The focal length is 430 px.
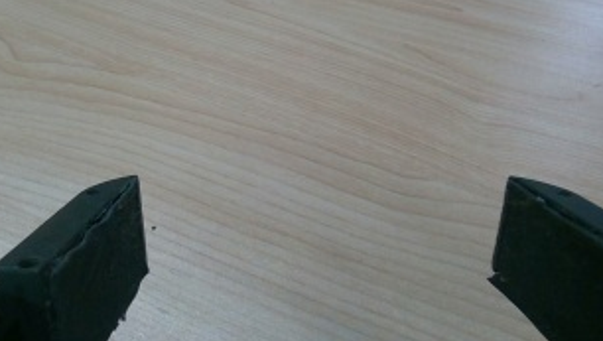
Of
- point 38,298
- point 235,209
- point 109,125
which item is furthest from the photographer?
point 109,125

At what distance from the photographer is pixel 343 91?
0.22m

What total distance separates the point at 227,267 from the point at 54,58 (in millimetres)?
159

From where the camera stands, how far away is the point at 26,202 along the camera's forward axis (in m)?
0.16

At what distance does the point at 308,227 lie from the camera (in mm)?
165

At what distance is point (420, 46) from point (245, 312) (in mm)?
183

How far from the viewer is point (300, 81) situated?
0.22 m

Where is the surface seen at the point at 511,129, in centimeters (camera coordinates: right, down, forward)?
(10.0, -2.0, 20.9)

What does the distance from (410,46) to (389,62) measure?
22 millimetres

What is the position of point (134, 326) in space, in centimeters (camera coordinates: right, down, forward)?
(-5.4, 5.1, 13.6)

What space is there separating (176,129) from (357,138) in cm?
8.3

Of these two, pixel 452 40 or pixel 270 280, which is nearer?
pixel 270 280

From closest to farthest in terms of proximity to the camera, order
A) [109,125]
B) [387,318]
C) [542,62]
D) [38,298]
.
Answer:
[38,298] → [387,318] → [109,125] → [542,62]

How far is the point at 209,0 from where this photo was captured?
0.27 m

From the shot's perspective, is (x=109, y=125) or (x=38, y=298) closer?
(x=38, y=298)

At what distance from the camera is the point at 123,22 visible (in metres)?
0.25

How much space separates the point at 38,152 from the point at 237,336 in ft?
0.39

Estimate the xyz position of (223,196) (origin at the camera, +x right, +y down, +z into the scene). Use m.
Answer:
(-0.032, 0.010, 0.172)

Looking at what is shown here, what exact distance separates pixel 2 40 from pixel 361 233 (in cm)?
22.3

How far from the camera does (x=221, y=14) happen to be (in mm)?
259

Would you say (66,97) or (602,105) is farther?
(602,105)

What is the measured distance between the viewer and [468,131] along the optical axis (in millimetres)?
207

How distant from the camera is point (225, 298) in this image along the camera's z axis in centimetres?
14.5
